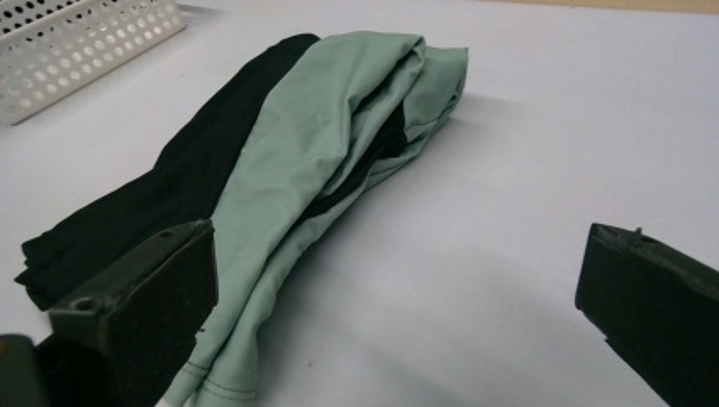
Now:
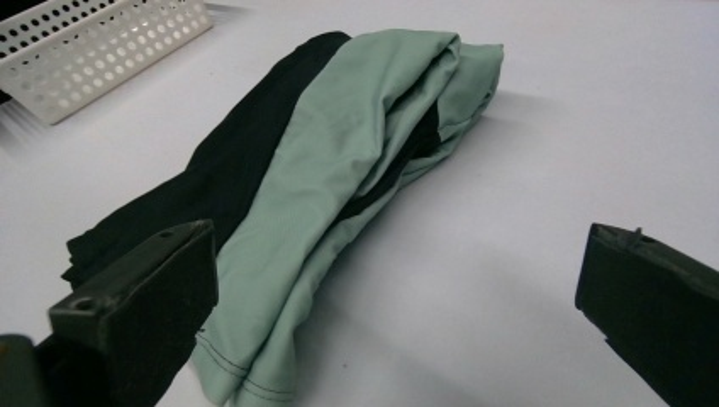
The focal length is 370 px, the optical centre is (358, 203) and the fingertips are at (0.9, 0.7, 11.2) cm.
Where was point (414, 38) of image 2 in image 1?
[380, 40]
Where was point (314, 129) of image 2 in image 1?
[281, 129]
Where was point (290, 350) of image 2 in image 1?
[253, 348]
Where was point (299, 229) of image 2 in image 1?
[263, 227]
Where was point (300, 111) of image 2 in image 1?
[268, 110]
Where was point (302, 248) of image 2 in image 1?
[266, 246]
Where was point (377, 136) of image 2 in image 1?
[343, 136]
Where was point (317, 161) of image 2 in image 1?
[283, 160]
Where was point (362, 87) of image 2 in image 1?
[328, 87]
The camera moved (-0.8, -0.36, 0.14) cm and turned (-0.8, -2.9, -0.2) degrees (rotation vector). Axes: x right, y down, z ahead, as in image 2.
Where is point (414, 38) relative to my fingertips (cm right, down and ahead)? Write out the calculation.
Same point in image 1: (380, 40)
Lens distortion: small
Corrected for the turn = (380, 40) rotated by (0.8, 2.9, 0.2) degrees = (400, 33)
Parallax in x = 400 - 414 = -14 px
Pixels from centre = 400 - 358 = 42 px
Depth = (focal length * move right - pixels from centre * move ahead) / parallax = (370 * (-0.8) - 42 * 0.14) / (-14) = (-296 - 5.88) / (-14) = -301.88 / (-14) = 21.6 cm
Right of the camera = (x - centre x) * depth / focal length = (414 - 358) * 21.6 / 370 = 3.3 cm
Down from the camera = (y - centre y) * depth / focal length = (38 - 203) * 21.6 / 370 = -9.6 cm
From the fingertips = (right, down, depth) - fingertips = (3.3, -9.6, 21.6) - (0.9, 0.7, 11.2) = (2.4, -10.3, 10.4) cm
Between the fingers? no
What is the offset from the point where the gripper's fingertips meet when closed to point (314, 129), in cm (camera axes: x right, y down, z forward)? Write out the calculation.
Same point in image 1: (281, 129)
Lens distortion: small
Corrected for the turn = (281, 129) rotated by (0.8, 2.9, 0.2) degrees = (300, 124)
Parallax in x = 300 - 314 = -14 px
Pixels from centre = 300 - 358 = -58 px
Depth = (focal length * move right - pixels from centre * move ahead) / parallax = (370 * (-0.8) - (-58) * 0.14) / (-14) = (-296 - (-8.12)) / (-14) = -287.88 / (-14) = 20.6 cm
Right of the camera = (x - centre x) * depth / focal length = (314 - 358) * 20.6 / 370 = -2.4 cm
Down from the camera = (y - centre y) * depth / focal length = (129 - 203) * 20.6 / 370 = -4.1 cm
From the fingertips = (right, down, depth) - fingertips = (-2.4, -4.1, 20.6) - (0.9, 0.7, 11.2) = (-3.3, -4.8, 9.4) cm
Between the fingers? no
